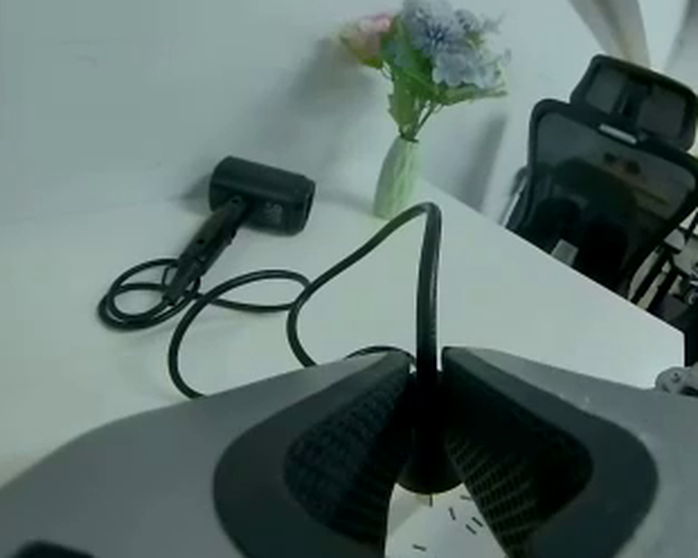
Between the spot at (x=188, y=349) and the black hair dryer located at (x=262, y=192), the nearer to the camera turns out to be the spot at (x=188, y=349).
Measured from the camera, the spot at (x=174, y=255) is 37.5 cm away.
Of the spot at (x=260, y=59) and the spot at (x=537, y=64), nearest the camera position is the spot at (x=260, y=59).
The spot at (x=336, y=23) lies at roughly 40.7 cm from the camera.
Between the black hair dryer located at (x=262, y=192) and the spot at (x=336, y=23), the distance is 27.3 cm.
